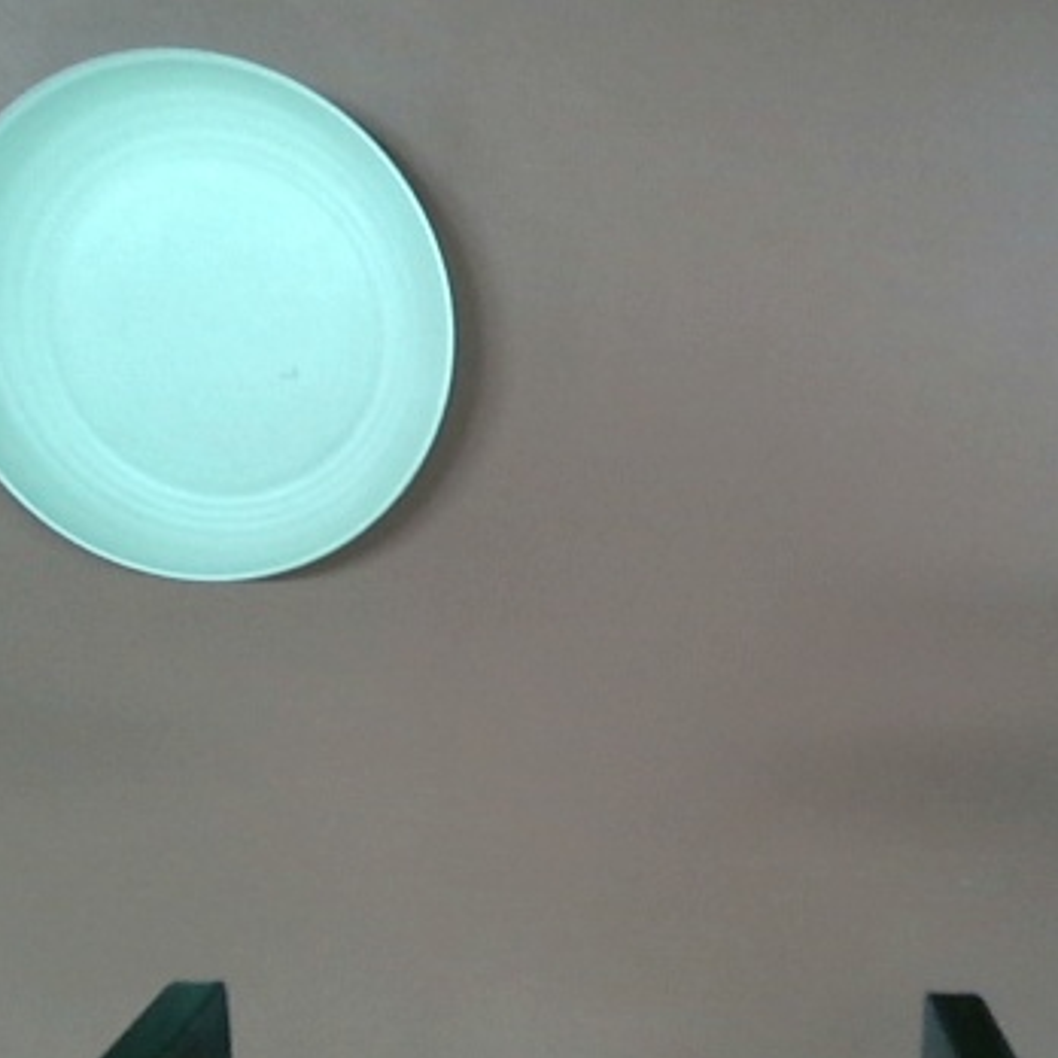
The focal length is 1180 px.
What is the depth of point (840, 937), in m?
0.607
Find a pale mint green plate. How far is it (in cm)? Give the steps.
Position in the image: (193, 314)
Endpoints: (190, 53), (190, 579)
Size in the image = 579 - 53 = 526 px
Real size ≈ 22.7 cm
Depth = focal length · real size / size in the image = 1180 · 22.7 / 526 = 50.9 cm
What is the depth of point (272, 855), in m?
0.590
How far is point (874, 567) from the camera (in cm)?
56.4
